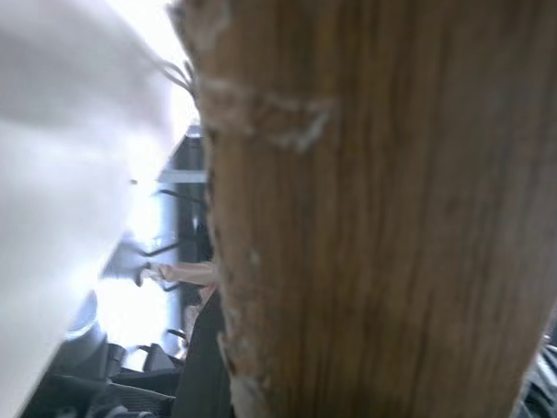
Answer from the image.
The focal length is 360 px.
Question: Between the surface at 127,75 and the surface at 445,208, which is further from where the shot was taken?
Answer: surface at 127,75

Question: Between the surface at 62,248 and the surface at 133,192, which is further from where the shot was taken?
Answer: surface at 133,192

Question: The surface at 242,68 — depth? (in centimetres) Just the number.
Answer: 3.9

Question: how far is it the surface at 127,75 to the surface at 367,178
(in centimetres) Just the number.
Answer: 20.8

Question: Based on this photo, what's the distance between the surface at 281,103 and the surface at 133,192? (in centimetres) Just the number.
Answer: 20.7

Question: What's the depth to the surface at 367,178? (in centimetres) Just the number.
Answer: 4.2

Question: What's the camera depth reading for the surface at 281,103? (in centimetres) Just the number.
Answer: 4.0

